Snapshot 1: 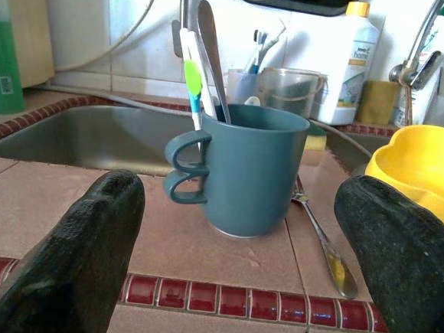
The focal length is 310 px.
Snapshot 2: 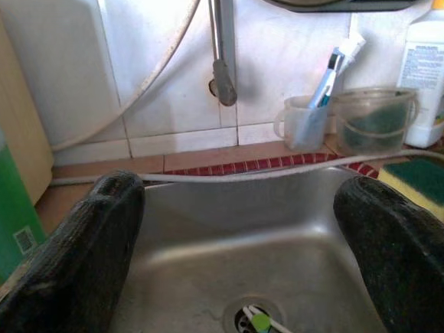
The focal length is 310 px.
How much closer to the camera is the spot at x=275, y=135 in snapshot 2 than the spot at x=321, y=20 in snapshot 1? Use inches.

3.4 inches

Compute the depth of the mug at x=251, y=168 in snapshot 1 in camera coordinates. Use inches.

about 8.7 inches

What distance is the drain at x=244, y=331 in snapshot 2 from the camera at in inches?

about 16.5 inches

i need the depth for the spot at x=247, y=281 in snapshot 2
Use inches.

about 19.2 inches

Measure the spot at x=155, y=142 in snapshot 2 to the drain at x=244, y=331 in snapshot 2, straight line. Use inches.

about 12.8 inches

